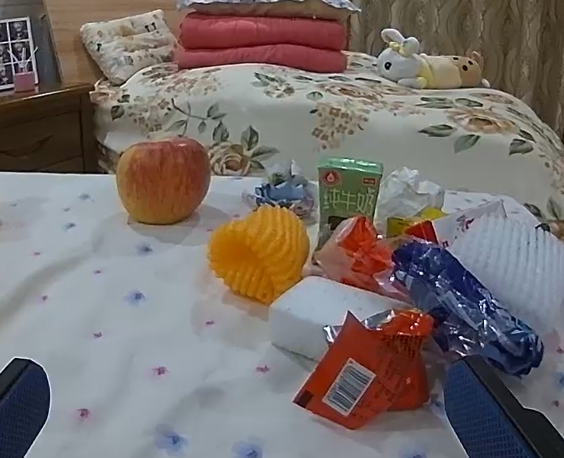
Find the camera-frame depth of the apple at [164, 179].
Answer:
That's 0.416 m.
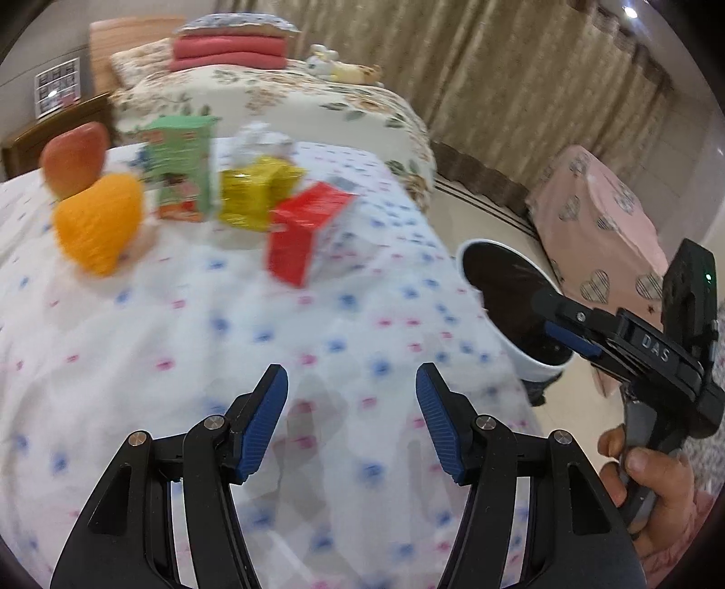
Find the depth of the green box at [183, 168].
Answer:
That's 0.165 m.
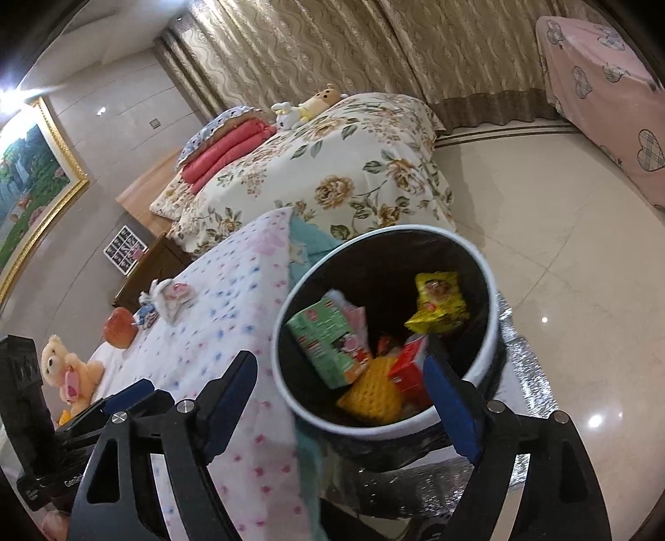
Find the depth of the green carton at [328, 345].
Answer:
That's 0.239 m.
